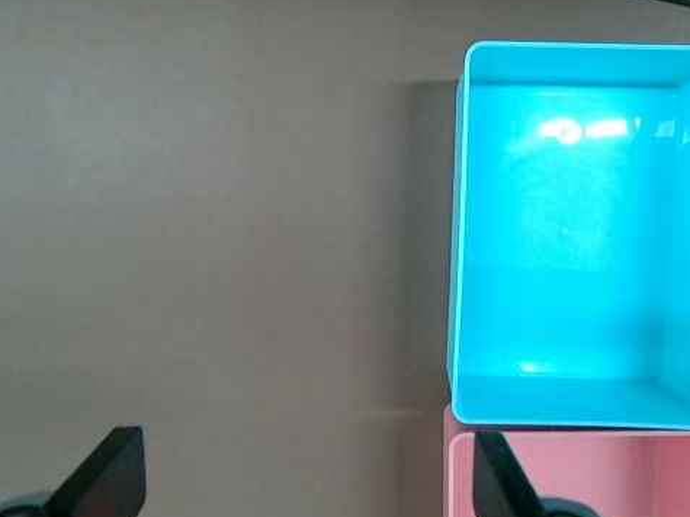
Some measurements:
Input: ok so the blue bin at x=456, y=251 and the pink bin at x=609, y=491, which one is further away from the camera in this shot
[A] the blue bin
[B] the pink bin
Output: [B] the pink bin
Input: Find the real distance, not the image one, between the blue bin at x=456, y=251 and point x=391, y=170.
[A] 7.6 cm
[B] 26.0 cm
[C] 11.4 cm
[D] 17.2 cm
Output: [C] 11.4 cm
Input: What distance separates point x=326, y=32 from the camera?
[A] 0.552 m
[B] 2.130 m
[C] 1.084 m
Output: [A] 0.552 m
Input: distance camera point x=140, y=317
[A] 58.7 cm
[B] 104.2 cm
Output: [A] 58.7 cm
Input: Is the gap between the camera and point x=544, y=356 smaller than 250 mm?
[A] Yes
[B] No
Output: [B] No
